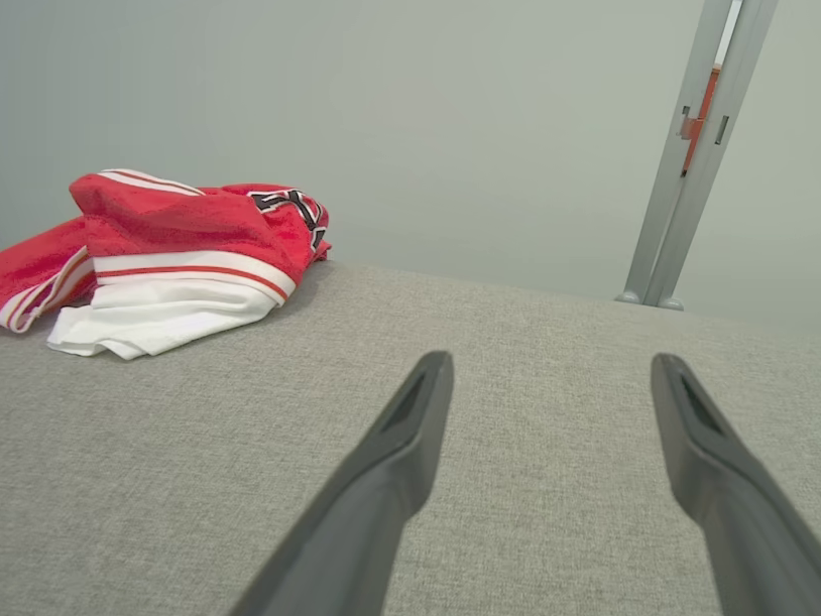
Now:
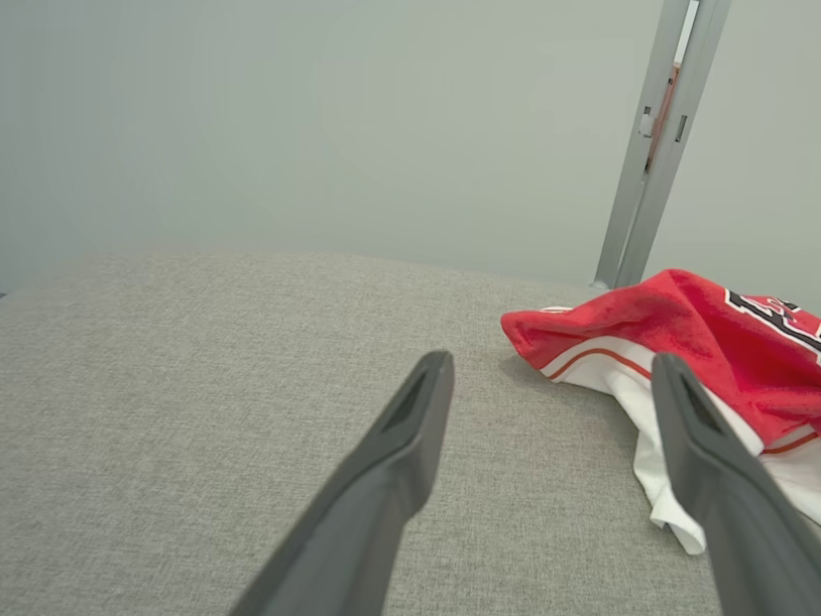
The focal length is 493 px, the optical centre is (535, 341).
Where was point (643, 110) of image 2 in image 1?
[682, 110]
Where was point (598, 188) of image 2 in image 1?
[630, 193]
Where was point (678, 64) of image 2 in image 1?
[719, 64]
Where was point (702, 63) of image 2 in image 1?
[746, 61]
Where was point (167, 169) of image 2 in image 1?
[183, 172]
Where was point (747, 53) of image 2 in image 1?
[796, 50]
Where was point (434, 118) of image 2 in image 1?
[457, 119]
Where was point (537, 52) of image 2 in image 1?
[567, 49]
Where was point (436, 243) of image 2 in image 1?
[457, 250]
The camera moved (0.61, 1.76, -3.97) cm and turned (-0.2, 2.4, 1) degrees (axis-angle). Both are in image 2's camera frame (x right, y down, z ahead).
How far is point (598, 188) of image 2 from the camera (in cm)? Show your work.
Same point in image 1: (630, 193)
Lens distortion: small
With the camera's turn undone = (630, 193) rotated by (0.2, -2.4, -1) degrees = (606, 191)
Disparity in x = 606 - 598 = 8 px, too small to triangulate
Depth by eye: about 70.6 cm
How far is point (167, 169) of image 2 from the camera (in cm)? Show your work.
Same point in image 1: (183, 172)
Lens distortion: too large to triangulate
Depth by eye: about 66.9 cm
